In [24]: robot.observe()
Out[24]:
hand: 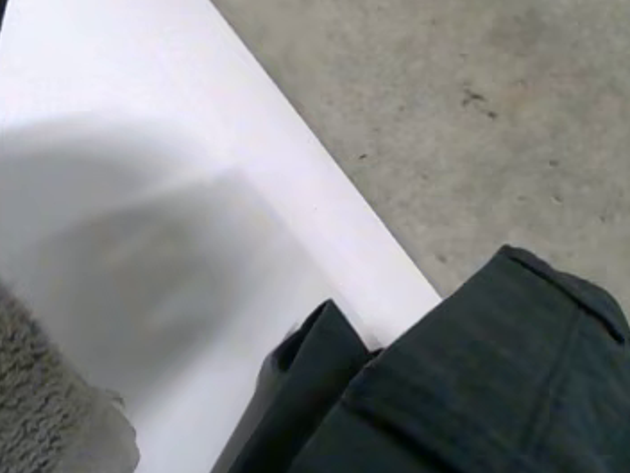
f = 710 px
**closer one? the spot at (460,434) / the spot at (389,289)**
the spot at (460,434)

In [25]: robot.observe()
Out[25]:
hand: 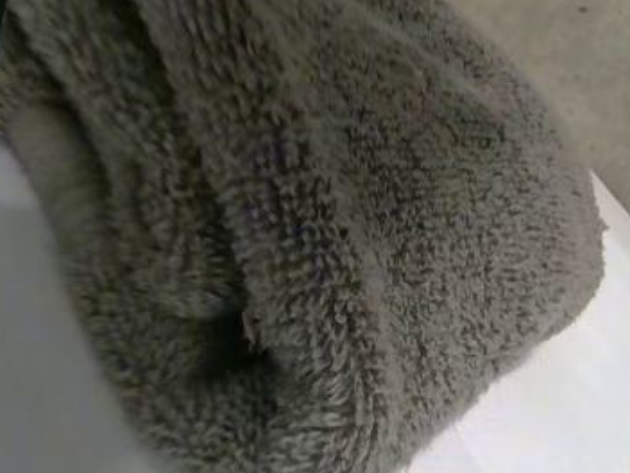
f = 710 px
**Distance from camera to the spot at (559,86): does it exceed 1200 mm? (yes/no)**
no

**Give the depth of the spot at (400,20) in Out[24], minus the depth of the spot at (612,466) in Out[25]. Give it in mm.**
229 mm

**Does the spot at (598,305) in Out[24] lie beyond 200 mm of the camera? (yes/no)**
yes

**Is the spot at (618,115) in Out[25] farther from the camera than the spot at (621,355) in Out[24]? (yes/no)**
yes

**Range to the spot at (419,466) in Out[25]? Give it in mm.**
183 mm

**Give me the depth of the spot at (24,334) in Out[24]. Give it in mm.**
167 mm

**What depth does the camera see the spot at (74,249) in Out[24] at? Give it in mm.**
203 mm

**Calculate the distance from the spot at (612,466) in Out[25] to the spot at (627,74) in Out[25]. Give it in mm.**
543 mm

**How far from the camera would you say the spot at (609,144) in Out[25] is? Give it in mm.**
705 mm

